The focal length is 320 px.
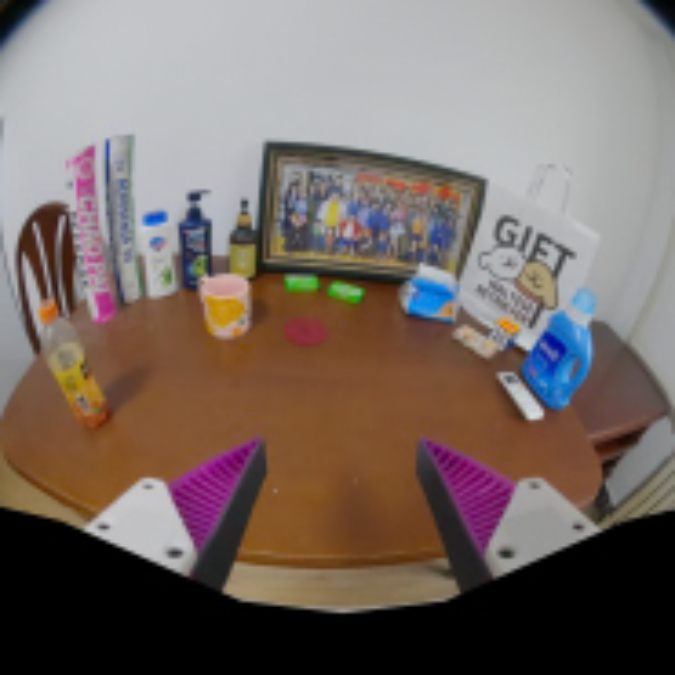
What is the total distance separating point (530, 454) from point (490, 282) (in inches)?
17.94

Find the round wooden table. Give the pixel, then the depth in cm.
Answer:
(319,410), 49.8 cm

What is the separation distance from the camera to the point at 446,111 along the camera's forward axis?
2.224ft

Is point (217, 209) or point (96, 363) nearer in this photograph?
point (96, 363)

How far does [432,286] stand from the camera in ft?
2.418

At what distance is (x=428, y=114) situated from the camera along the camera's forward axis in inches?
27.05

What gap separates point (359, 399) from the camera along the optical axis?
20.76 inches

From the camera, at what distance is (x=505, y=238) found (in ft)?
2.210

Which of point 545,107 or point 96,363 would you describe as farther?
point 545,107

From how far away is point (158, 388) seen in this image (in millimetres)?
480

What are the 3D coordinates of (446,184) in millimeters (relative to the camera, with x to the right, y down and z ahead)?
(300, -418, 766)

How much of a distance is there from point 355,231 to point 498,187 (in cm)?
39.6

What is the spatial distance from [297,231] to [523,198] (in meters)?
0.584

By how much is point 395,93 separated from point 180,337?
80.3 cm

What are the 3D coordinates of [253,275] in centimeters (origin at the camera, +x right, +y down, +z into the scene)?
(-21.7, -15.8, 79.3)

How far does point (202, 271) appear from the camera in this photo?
2.316ft

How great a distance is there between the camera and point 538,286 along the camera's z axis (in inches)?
24.83

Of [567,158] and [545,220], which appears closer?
[545,220]
